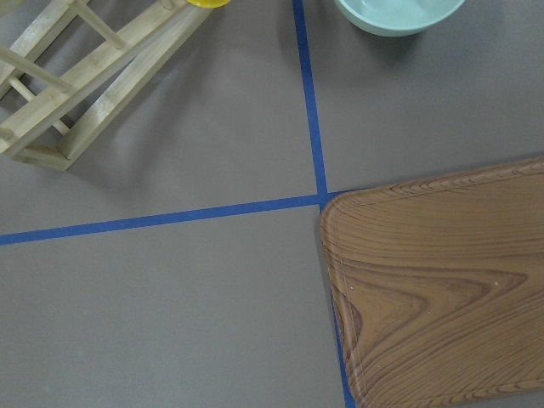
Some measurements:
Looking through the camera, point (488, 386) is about 37.1 centimetres away.
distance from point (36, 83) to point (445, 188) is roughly 42.5 centimetres
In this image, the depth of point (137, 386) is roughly 39.8 centimetres.
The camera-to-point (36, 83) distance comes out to 40.9 centimetres.
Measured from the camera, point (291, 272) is 39.3 centimetres away.
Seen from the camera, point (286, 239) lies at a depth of 39.4 centimetres.
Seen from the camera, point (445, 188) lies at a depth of 37.5 centimetres.
